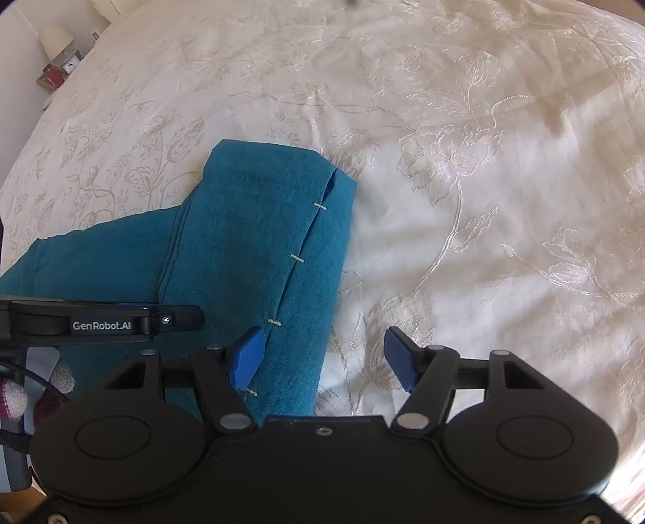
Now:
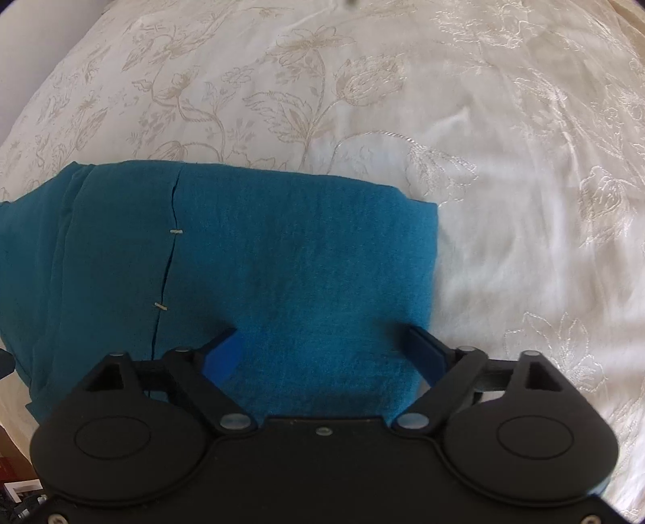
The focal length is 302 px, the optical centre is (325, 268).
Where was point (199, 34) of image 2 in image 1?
[103, 133]
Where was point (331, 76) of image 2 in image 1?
[165, 147]
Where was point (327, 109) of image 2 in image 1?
[161, 169]
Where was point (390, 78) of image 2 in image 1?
[195, 137]
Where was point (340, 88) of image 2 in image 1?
[169, 154]
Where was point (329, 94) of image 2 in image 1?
[163, 160]
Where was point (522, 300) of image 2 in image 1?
hidden
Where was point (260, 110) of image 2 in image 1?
[131, 181]
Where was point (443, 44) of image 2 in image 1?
[235, 95]
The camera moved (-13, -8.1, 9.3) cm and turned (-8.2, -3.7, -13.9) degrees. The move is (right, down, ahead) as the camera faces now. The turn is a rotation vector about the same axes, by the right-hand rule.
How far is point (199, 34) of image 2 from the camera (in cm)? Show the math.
In image 1: (103, 133)
Lens distortion: too large to triangulate
Estimated depth ~ 25.5 cm
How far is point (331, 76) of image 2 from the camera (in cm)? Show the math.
In image 1: (165, 147)
Lens distortion: too large to triangulate
Estimated depth ~ 19.3 cm
